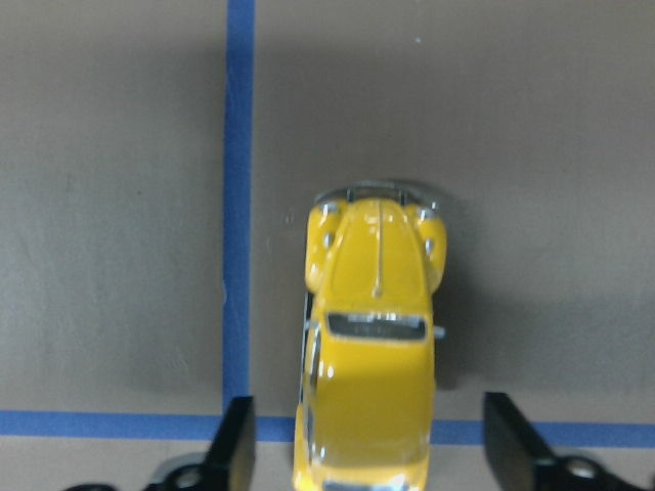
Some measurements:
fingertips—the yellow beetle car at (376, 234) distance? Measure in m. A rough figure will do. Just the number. 0.06
